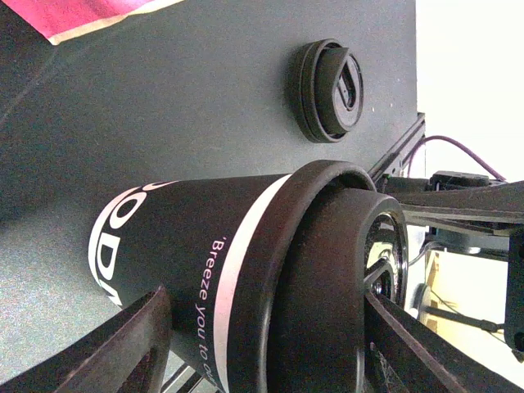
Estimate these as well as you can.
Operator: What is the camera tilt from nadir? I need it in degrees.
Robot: 52°
